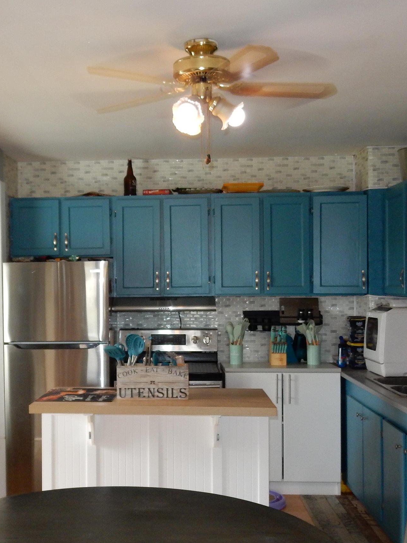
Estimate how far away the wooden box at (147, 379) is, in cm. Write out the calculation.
Endpoints: (116, 381), (188, 381)
Physical size ≈ 38.1 cm
Size in pixels = 188 - 116 = 72 px
Focal length ≈ 700 px
Depth = focal length * physical size / size in pixels = 700 * 38.1 / 72 = 370.4 cm
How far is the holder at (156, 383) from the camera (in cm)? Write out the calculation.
Endpoints: (116, 381), (188, 381)
Physical size ≈ 38.0 cm
Size in pixels = 188 - 116 = 72 px
Depth = focal length * physical size / size in pixels = 700 * 38.0 / 72 = 369.4 cm
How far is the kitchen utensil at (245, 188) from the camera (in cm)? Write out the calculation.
Endpoints: (221, 187), (263, 186)
Physical size ≈ 31.5 cm
Size in pixels = sqrt((263 - 221)^2 + (187 - 186)^2) = 42 px
Depth = focal length * physical size / size in pixels = 700 * 31.5 / 42 = 525.0 cm
